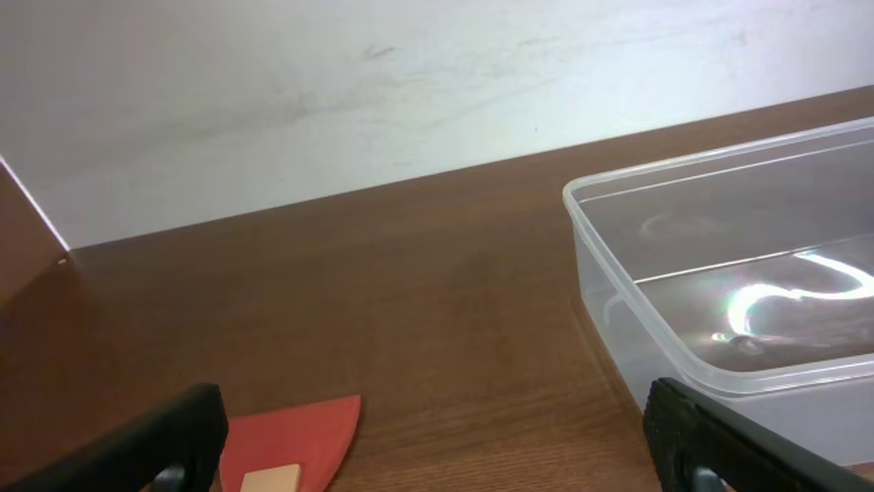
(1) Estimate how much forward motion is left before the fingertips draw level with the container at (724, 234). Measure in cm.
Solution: 23.7
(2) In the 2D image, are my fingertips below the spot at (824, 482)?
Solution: no
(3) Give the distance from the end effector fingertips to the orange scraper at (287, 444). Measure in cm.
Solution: 22.8
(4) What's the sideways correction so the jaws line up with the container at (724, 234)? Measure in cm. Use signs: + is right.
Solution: 21.9
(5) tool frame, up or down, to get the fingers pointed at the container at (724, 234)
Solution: down
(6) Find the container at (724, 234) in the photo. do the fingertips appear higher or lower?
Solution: lower
